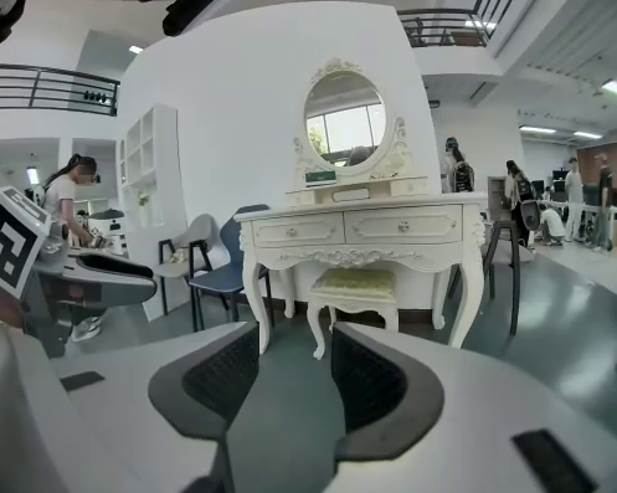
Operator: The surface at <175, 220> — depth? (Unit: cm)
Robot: 115.5 cm
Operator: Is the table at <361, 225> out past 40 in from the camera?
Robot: No
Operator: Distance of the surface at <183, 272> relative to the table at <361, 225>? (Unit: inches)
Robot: 40.2 in
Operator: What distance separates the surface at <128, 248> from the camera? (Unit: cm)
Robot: 91.0 cm
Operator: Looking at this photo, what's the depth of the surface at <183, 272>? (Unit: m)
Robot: 0.968 m
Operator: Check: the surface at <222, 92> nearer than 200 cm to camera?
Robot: Yes
